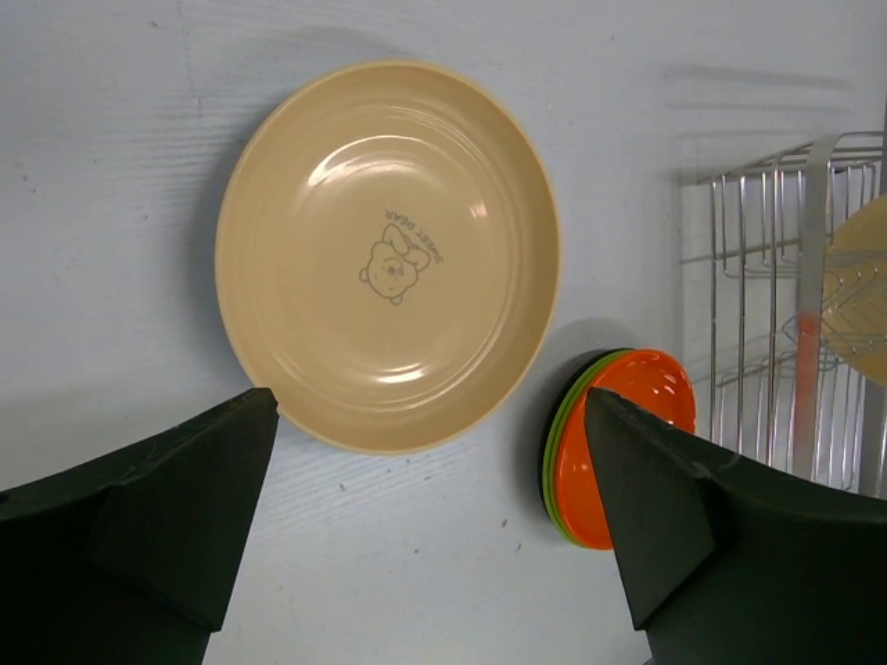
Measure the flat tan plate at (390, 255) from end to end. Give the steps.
Physical size ≈ 19.4 cm
Endpoints: (388, 63), (388, 452)
Size in the image = 452 - 63 = 389 px
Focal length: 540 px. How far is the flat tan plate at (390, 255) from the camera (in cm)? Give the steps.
Distance from the camera = focal length * physical size / size in the image = 540 * 19.4 / 389 = 26.9 cm
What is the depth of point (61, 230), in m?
0.227
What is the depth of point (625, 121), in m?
0.391
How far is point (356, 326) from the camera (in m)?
0.291
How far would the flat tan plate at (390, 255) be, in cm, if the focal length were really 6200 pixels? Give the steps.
Distance from the camera = focal length * physical size / size in the image = 6200 * 19.4 / 389 = 309.2 cm
